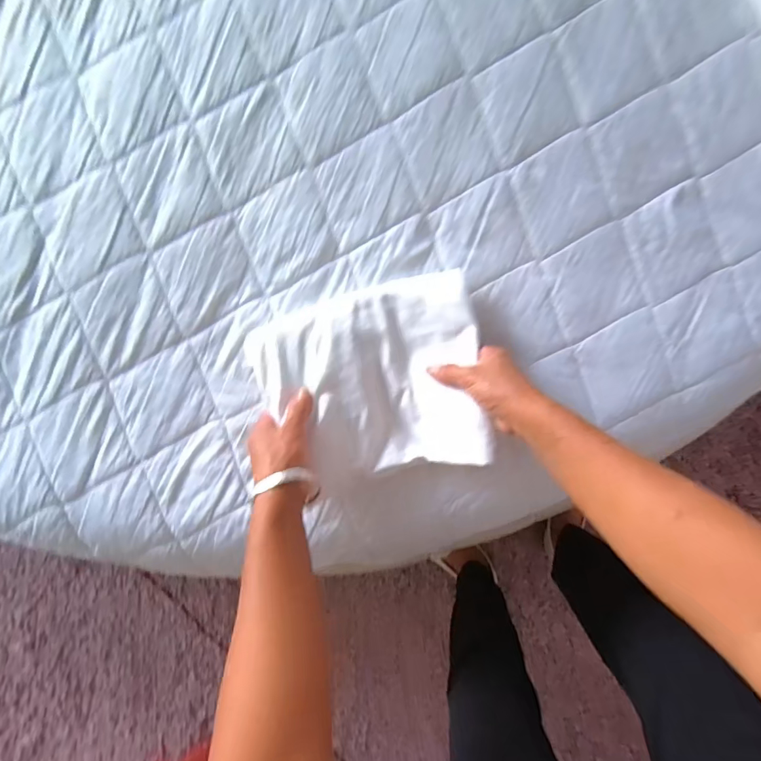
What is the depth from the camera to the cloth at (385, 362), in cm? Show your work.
Edges: (246, 361), (477, 325)
True size across the view ≈ 25.2 cm
Apparent size = √((477 - 246)² + (361 - 325)²) = 234 px
Focal length ≈ 470 px
Depth = focal length · true size / apparent size = 470 · 25.2 / 234 = 50.6 cm
